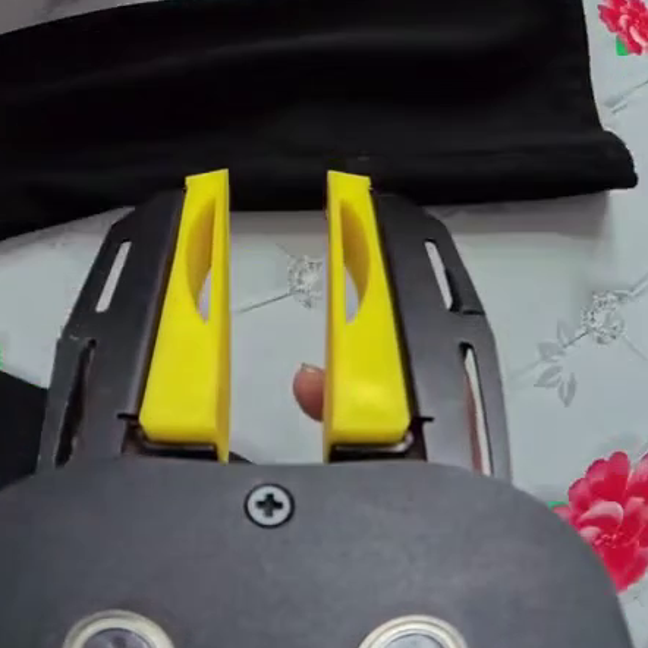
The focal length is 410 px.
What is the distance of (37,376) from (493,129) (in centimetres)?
35.9

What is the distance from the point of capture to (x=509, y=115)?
23.7cm

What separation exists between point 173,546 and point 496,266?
243mm

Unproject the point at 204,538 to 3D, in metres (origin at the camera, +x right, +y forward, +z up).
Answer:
(-0.014, 0.051, -0.029)

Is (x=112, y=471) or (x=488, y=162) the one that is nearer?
(x=112, y=471)

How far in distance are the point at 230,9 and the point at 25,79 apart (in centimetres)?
18.9

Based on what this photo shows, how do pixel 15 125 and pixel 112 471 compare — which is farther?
pixel 15 125

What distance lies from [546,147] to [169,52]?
0.882 ft

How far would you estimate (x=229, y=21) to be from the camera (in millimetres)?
235

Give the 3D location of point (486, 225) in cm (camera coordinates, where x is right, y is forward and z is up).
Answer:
(10.3, 24.7, 5.6)

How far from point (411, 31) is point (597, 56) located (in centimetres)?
16.1

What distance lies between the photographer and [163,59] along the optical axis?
0.218 meters

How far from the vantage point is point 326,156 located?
235 millimetres

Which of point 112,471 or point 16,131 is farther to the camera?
point 16,131

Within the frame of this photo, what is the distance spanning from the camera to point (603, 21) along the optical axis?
0.239 metres

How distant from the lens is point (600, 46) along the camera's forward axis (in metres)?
0.240

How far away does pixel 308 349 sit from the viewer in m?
0.253

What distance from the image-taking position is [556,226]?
0.246 metres

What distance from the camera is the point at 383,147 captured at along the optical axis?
23.4cm

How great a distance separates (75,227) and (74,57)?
0.483ft

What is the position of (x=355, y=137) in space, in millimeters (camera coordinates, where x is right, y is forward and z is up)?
(22, 235, 113)
